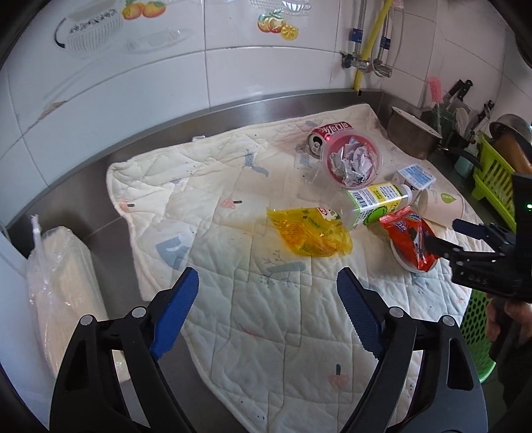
Operator: From the camera's view, is the claim 'the orange-red snack wrapper at pixel (x=409, y=240) is not right of the yellow wrapper at pixel (x=309, y=236)' mistaken?
Robot: yes
Operator: In the picture, is moving to the blue-white carton at pixel (x=416, y=177) from the centre a move away from or towards the left edge?
Robot: away from
Operator: If someone said the orange-red snack wrapper at pixel (x=409, y=240) is to the right of the yellow wrapper at pixel (x=309, y=236) in this photo, would they be wrong?
Robot: no
